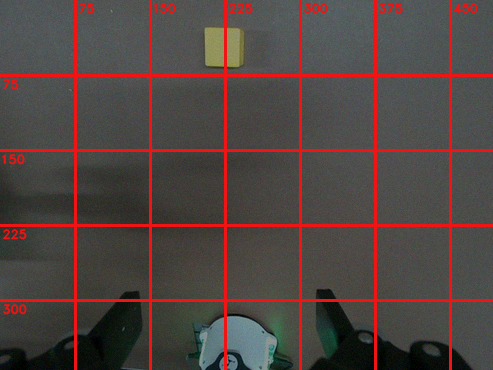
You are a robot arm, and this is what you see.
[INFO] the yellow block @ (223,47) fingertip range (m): 0.36
